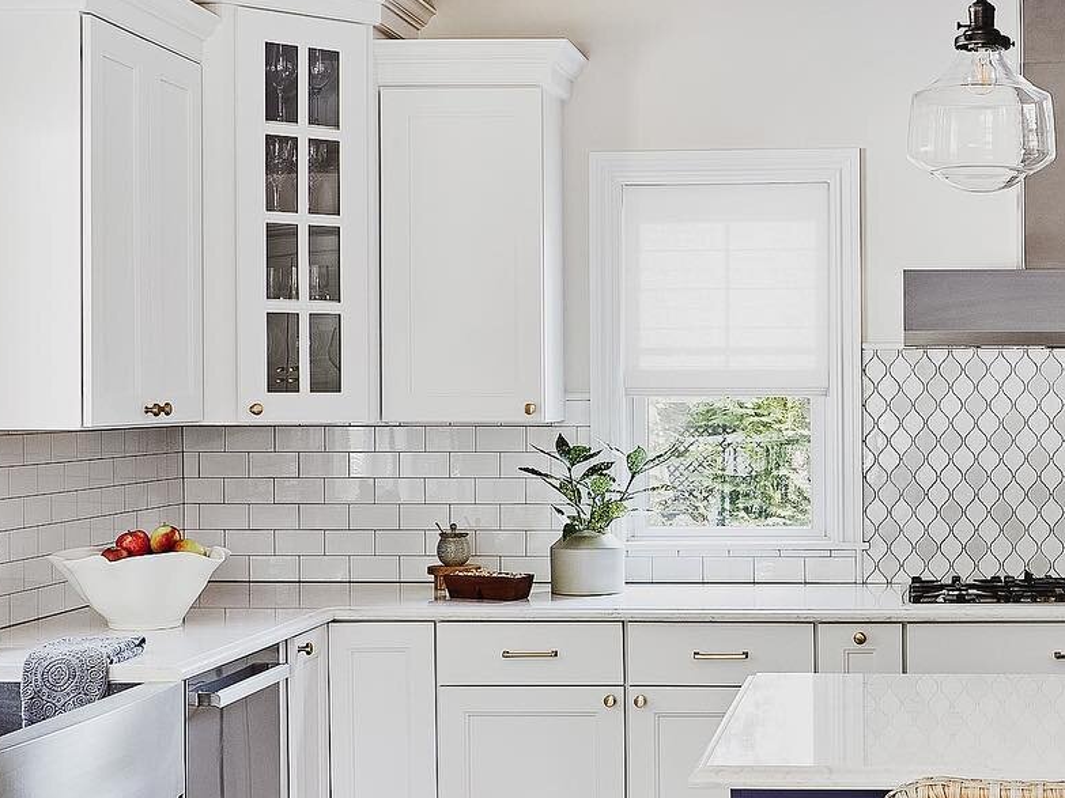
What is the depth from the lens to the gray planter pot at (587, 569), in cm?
446.1
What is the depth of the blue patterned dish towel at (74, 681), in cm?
306.8
